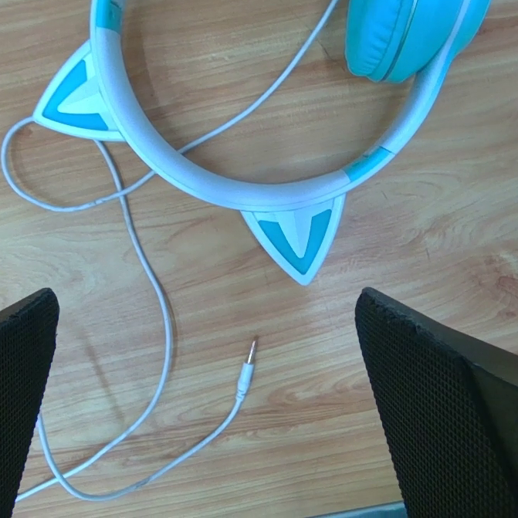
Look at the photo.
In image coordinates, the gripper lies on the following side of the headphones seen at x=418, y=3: left.
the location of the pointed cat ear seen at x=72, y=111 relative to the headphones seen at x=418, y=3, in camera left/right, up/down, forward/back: 16.0 centimeters to the left, 3.1 centimeters down and 5.5 centimeters forward
